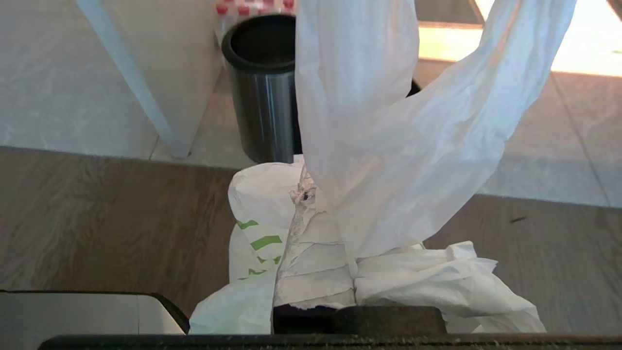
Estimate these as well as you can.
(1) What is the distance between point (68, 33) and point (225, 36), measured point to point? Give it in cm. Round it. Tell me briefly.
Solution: A string stretched from point (68, 33) to point (225, 36) would measure 93 cm.
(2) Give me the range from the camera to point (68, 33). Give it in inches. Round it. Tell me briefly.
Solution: Measured from the camera, point (68, 33) is 46 in away.
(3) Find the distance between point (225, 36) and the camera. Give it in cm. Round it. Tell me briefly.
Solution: Point (225, 36) appears at a camera distance of 66 cm.
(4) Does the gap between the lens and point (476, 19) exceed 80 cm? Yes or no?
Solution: yes
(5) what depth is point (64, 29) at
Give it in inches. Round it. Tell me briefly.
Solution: Relative to the camera, point (64, 29) sits at a depth of 47 in.
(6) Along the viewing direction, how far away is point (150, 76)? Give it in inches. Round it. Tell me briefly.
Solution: Point (150, 76) lies at roughly 26 in from the camera.
